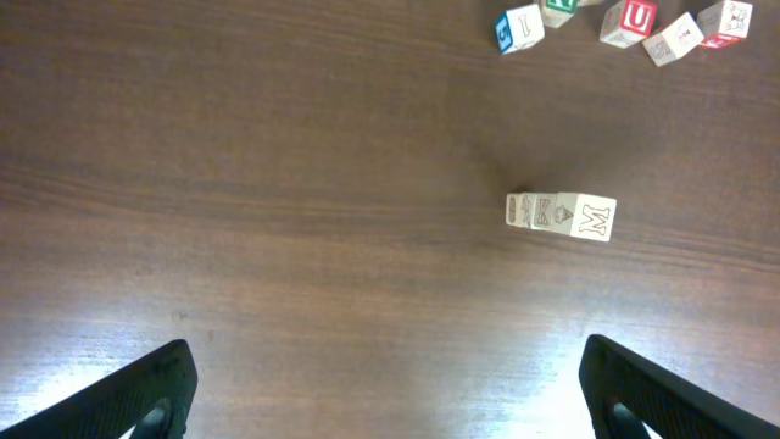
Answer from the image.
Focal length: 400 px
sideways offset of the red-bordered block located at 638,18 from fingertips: 23 centimeters to the right
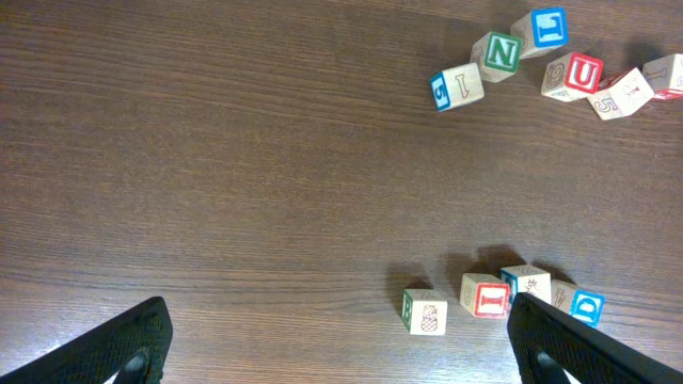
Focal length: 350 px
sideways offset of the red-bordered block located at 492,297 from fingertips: 13 centimeters to the right
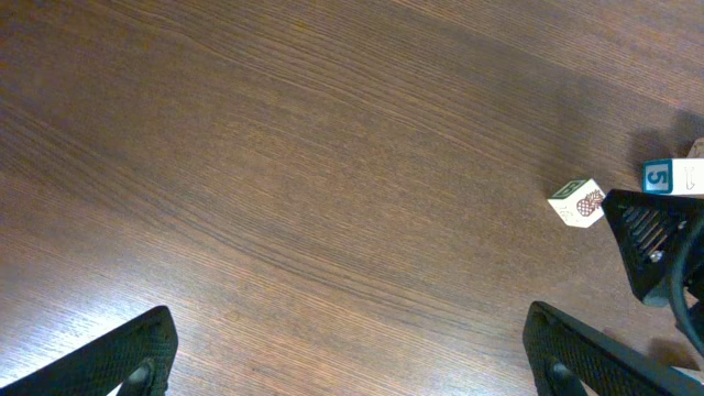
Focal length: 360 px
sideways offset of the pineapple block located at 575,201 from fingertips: 19 centimeters to the right
